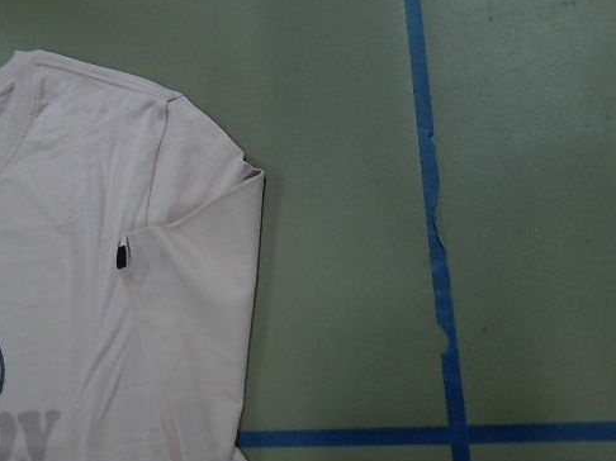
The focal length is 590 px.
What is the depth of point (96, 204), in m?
0.423
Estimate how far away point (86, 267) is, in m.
0.418
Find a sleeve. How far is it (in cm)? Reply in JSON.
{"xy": [190, 272], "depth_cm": 38.7}
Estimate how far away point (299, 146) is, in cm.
38.6
